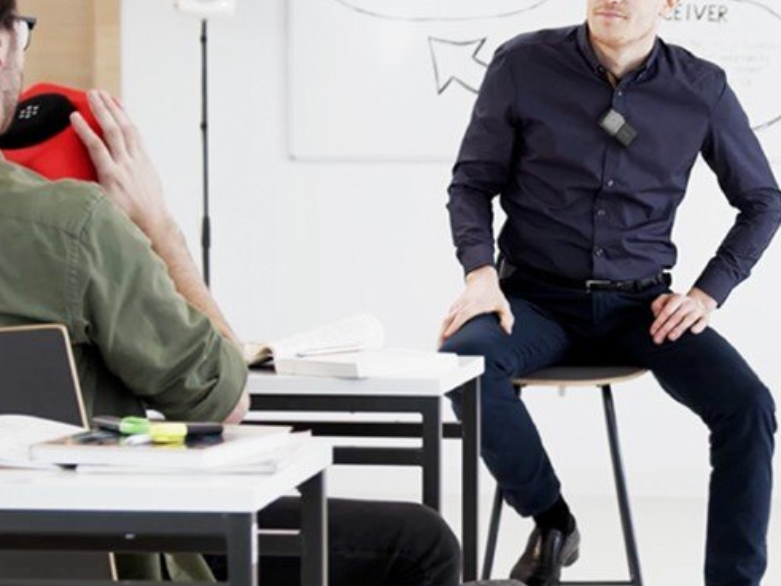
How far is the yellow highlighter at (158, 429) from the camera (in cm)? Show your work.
Edges: (92, 425), (221, 437)
True span ~ 15.3 cm
Span in pixels = sqrt((221 - 92)**2 + (437 - 425)**2) = 130 px
Focal length ~ 3510 px
Depth = focal length * true span / span in pixels = 3510 * 15.3 / 130 = 413.1 cm
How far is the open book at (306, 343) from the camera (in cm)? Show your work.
Edges: (249, 366), (383, 330)
True span ~ 22.5 cm
Span in pixels = sqrt((383 - 249)**2 + (366 - 330)**2) = 139 px
Depth = focal length * true span / span in pixels = 3510 * 22.5 / 139 = 568.2 cm
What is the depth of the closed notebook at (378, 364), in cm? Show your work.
Edges: (274, 367), (459, 360)
True span ~ 29.1 cm
Span in pixels = sqrt((459 - 274)**2 + (367 - 360)**2) = 185 px
Depth = focal length * true span / span in pixels = 3510 * 29.1 / 185 = 552.1 cm
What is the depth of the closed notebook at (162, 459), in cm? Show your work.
Edges: (34, 458), (292, 445)
True span ~ 29.0 cm
Span in pixels = sqrt((292 - 34)**2 + (458 - 445)**2) = 258 px
Depth = focal length * true span / span in pixels = 3510 * 29.0 / 258 = 394.5 cm
